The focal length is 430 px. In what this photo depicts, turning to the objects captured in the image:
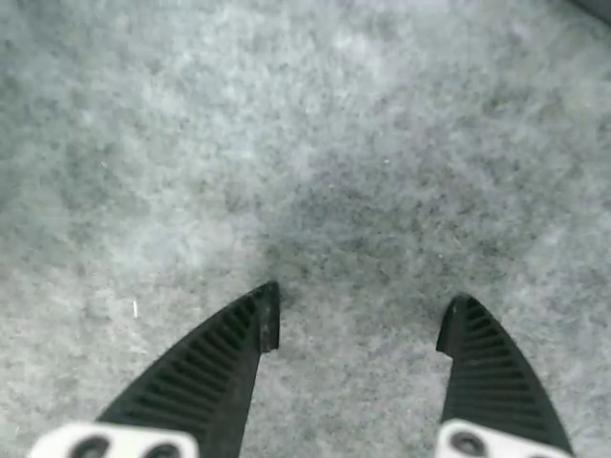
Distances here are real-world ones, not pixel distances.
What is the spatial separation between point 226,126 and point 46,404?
0.105m

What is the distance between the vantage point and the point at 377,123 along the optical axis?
103 mm

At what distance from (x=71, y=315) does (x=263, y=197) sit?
0.065m

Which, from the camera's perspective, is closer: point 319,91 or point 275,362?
point 319,91

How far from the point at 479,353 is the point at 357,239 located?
0.132ft

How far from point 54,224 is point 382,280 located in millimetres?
87

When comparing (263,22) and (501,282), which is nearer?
(263,22)

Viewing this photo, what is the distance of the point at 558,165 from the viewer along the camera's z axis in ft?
0.353

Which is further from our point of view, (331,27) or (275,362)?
(275,362)

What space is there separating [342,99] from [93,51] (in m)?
0.057

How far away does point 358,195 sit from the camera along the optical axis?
0.110 meters

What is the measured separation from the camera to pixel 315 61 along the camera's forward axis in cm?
9.8

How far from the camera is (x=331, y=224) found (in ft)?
0.369

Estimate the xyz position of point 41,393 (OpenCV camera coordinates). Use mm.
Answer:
(-84, 50, 132)

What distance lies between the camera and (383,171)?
0.352 feet

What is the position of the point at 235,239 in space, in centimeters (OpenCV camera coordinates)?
(-2.1, 0.3, 11.3)

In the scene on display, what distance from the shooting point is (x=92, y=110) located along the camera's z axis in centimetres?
10.1

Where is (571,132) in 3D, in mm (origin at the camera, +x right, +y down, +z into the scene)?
(62, -24, 105)

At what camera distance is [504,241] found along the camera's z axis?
0.115 metres

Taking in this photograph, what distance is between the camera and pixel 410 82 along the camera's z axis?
100mm
